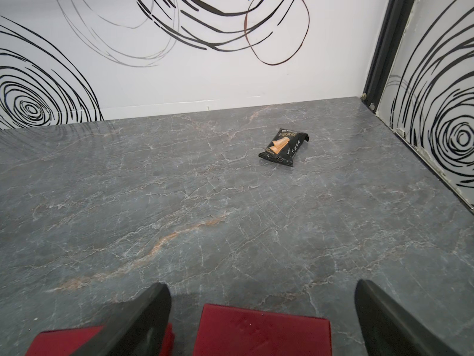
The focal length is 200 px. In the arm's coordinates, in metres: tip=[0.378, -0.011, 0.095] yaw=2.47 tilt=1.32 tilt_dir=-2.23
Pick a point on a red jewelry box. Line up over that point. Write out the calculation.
Red jewelry box: pixel (264, 329)
Where the gripper would land: (267, 323)
Error right in the picture ≈ -0.001 m
Error up in the picture ≈ -0.003 m
Picture right, in the arm's axes = (cos(yaw), sin(yaw)) = (cos(2.47), sin(2.47)) = (-0.783, 0.622)
Picture up, in the arm's axes = (-sin(yaw), cos(yaw)) = (-0.622, -0.783)
Move = error right · picture right + error up · picture up = -0.001 · (-0.783, 0.622) + (-0.003) · (-0.622, -0.783) = (0.003, 0.002) m
Target = tip + move = (0.378, -0.011) + (0.003, 0.002) = (0.381, -0.009) m
Distance to move = √(0.003² + 0.002²) = 0.004 m
Lined up before moving (within 0.02 m)? 0.004 < 0.02, so yes
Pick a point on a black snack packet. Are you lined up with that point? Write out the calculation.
Black snack packet: pixel (283, 146)
Where the gripper would land: (267, 323)
Error right in the picture ≈ 0.026 m
Error up in the picture ≈ 0.205 m
Picture right, in the arm's axes = (cos(yaw), sin(yaw)) = (cos(2.47), sin(2.47)) = (-0.783, 0.622)
Picture up, in the arm's axes = (-sin(yaw), cos(yaw)) = (-0.622, -0.783)
Move = error right · picture right + error up · picture up = 0.026 · (-0.783, 0.622) + 0.205 · (-0.622, -0.783) = (-0.148, -0.144) m
Target = tip + move = (0.378, -0.011) + (-0.148, -0.144) = (0.230, -0.155) m
Distance to move = √((-0.148)² + (-0.144)²) = 0.206 m
Lined up (within 0.02 m)? 0.206 ≥ 0.02, so no
